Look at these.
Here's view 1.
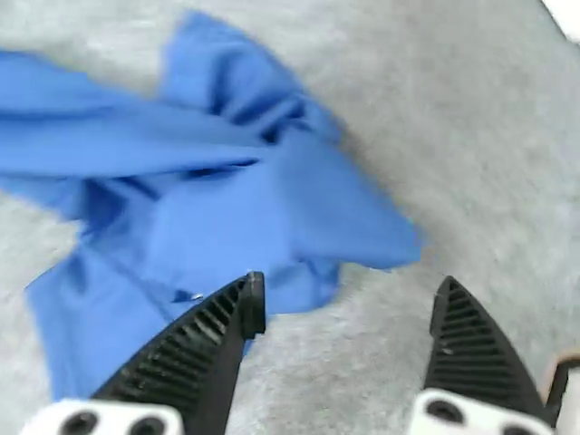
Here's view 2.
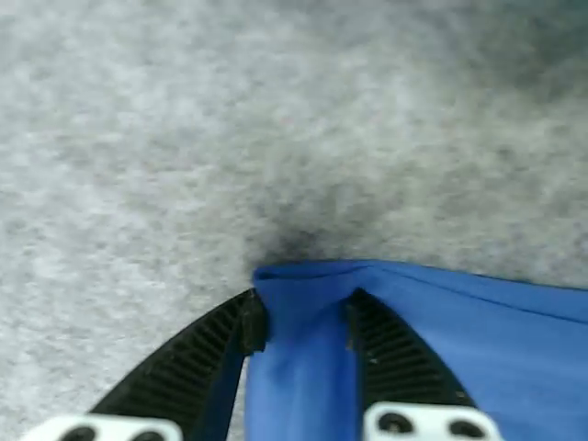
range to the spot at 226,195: 0.09 meters.
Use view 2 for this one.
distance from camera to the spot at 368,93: 0.07 meters.
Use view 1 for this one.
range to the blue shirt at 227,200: 0.24 meters.
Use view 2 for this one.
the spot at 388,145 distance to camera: 0.08 meters.
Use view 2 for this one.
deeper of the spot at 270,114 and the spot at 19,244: The spot at 19,244.
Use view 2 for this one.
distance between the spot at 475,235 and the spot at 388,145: 0.03 meters.
